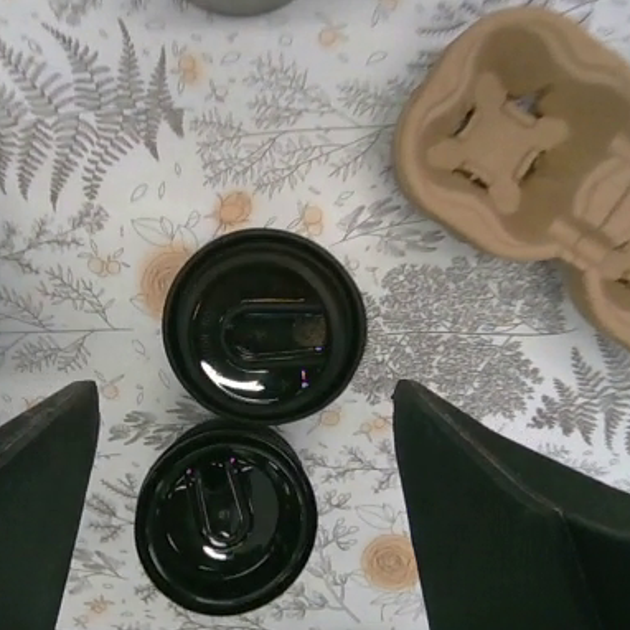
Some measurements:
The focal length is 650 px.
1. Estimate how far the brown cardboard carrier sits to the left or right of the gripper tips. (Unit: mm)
Right 149 mm
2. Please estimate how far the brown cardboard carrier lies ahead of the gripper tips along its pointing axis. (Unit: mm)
204 mm
